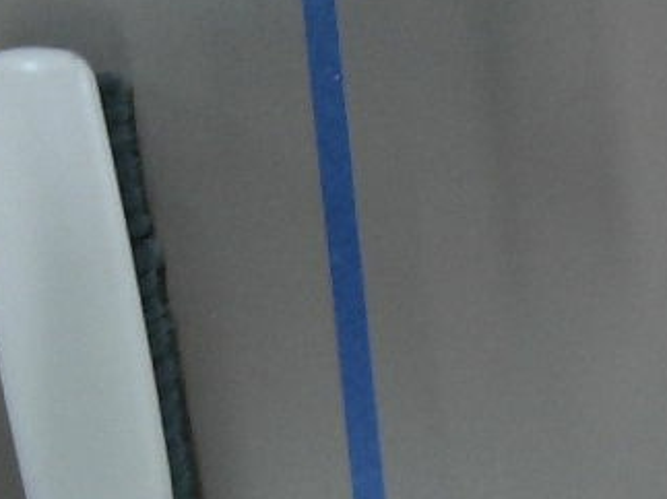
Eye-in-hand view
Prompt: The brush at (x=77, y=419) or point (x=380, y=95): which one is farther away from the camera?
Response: point (x=380, y=95)

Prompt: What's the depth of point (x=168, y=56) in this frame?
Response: around 296 mm

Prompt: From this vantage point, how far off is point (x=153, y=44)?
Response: around 296 mm

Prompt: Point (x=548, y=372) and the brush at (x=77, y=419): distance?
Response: around 142 mm

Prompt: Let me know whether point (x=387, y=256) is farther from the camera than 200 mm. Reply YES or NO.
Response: YES

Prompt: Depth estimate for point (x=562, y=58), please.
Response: around 294 mm

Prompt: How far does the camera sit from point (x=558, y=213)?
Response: around 294 mm

